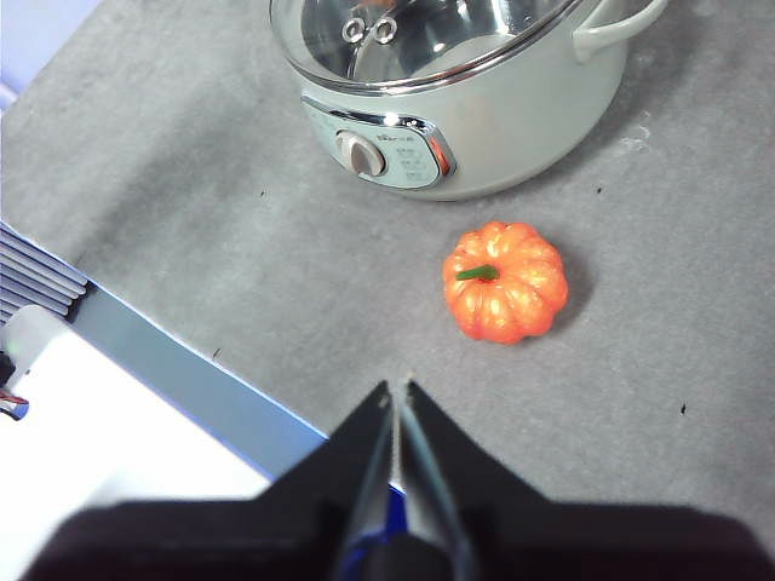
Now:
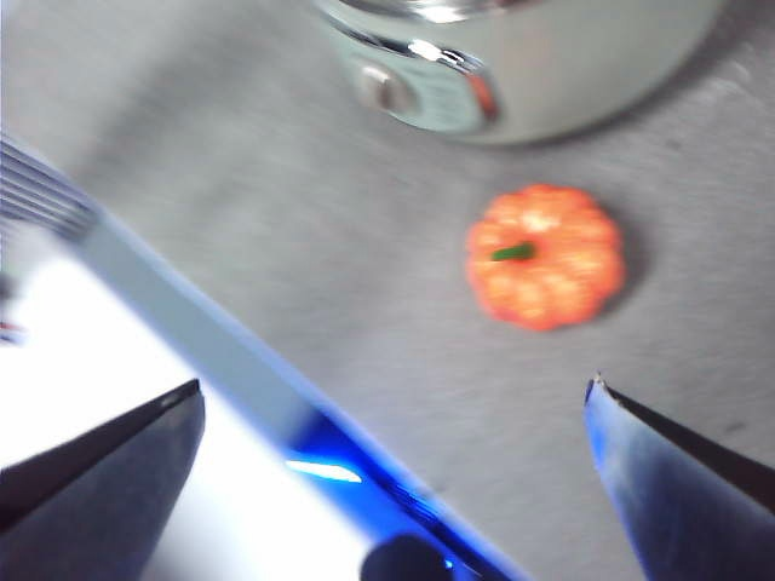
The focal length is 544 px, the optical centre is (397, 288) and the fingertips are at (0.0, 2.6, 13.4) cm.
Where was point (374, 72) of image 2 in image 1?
[349, 140]
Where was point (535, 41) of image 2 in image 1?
[476, 107]
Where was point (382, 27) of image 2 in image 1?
[352, 102]
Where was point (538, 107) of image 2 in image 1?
[485, 162]
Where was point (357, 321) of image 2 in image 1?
[349, 358]
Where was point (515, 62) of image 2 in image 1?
[462, 124]
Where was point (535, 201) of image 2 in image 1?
[491, 234]
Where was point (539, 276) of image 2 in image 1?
[500, 291]
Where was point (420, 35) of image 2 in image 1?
[385, 106]
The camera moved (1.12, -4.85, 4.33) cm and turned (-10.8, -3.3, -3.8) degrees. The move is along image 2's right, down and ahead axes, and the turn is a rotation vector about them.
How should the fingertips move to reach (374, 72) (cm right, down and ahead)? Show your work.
In image 1: (349, 140)
Lens distortion: small
Without the rotation = (349, 140) rotated by (10.8, 3.3, 3.8) degrees = (392, 21)
Disparity in y = 21 - 72 = -51 px
Pixels from centre = 21 - 288 = -267 px
Depth = (focal length * move down - pixels from centre * move ahead) / disparity = (544 * (-4.85) - (-267) * 4.33) / (-51) = (-2638.4 - (-1156.11)) / (-51) = -1482.29 / (-51) = 29.1 cm
Right of the camera = (x - centre x) * depth / focal length = (374 - 397) * 29.1 / 544 = -1.2 cm
Down from the camera = (y - centre y) * depth / focal length = (72 - 288) * 29.1 / 544 = -11.6 cm
Offset = (right, down, depth) - fingertips = (-1.2, -11.6, 29.1) - (0.0, 2.6, 13.4) = (-1.2, -14.2, 15.7) cm
Between the fingers? no
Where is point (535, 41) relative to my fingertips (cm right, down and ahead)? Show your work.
In image 1: (476, 107)
Lens distortion: small
Without the rotation = (476, 107) rotated by (10.8, 3.3, 3.8) degrees = (533, -11)
Disparity in y = -11 - 41 = -52 px
Pixels from centre = -11 - 288 = -299 px
Depth = (focal length * move down - pixels from centre * move ahead) / disparity = (544 * (-4.85) - (-299) * 4.33) / (-52) = (-2638.4 - (-1294.67)) / (-52) = -1343.73 / (-52) = 25.8 cm
Right of the camera = (x - centre x) * depth / focal length = (535 - 397) * 25.8 / 544 = 6.5 cm
Down from the camera = (y - centre y) * depth / focal length = (41 - 288) * 25.8 / 544 = -11.7 cm
Offset = (right, down, depth) - fingertips = (6.5, -11.7, 25.8) - (0.0, 2.6, 13.4) = (6.5, -14.3, 12.4) cm
Between the fingers? no
